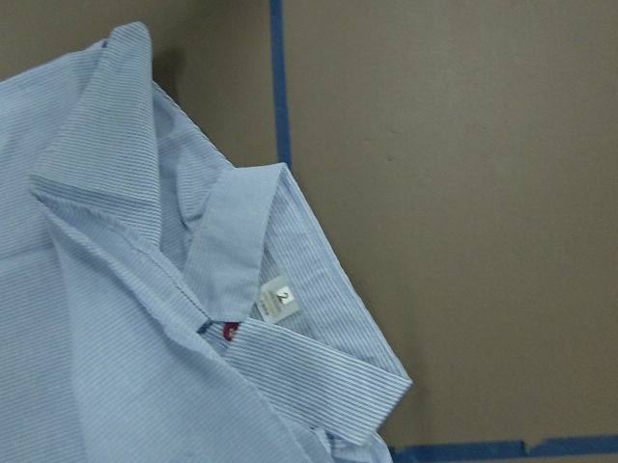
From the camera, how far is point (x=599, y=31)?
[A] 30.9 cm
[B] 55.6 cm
A
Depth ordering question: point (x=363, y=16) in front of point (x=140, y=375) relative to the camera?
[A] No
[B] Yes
A
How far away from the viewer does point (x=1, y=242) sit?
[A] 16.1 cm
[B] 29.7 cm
B
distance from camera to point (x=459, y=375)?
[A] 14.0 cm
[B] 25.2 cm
B
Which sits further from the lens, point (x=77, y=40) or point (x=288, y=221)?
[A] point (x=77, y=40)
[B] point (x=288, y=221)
A
